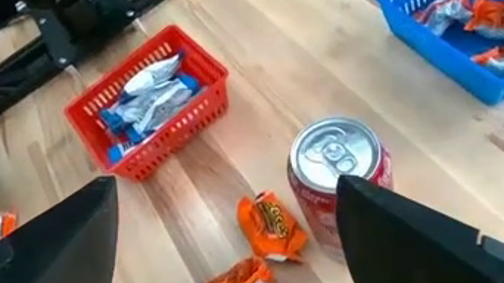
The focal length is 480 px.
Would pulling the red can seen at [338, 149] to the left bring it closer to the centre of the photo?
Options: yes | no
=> yes
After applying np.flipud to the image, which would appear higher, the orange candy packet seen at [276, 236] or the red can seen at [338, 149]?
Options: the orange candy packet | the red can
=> the orange candy packet
